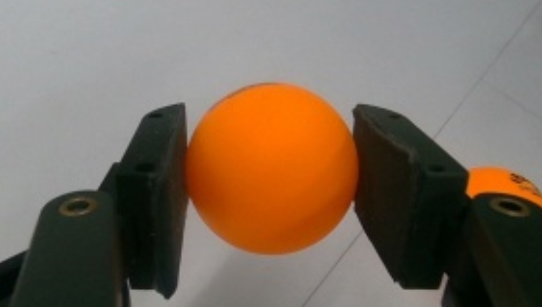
Work out how far the orange ping-pong ball at pixel (271, 168) is from the camera's viewpoint. Use millimeters.
=> 93 millimetres.
Please report the distance between the lens and point (149, 47). Use millimeters.
=> 207 millimetres.
How far off is point (145, 72) from whoever took this picture? Use millimeters.
=> 198 millimetres.
How long would a straight line from the orange ping-pong ball at pixel (271, 168) to point (149, 47) be? Use millimeters.
=> 141 millimetres.
Which of point (151, 267) and point (458, 155) is at the greater distance from the camera?
=> Point (458, 155).
